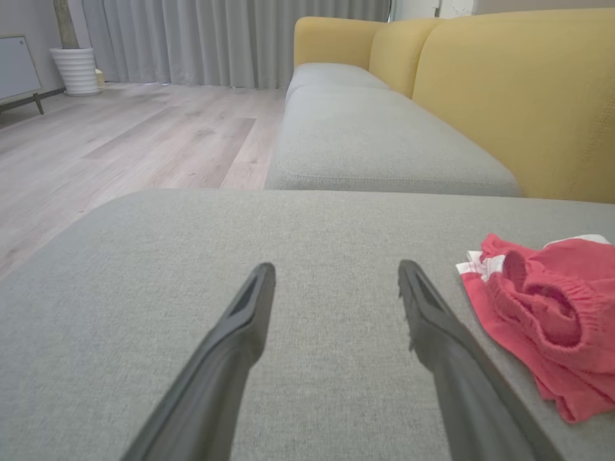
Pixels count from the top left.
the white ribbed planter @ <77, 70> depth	110.0 in.
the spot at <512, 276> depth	9.0 in.
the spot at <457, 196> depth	18.4 in.
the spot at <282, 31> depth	130.7 in.
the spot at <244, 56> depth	135.0 in.
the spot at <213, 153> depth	67.2 in.
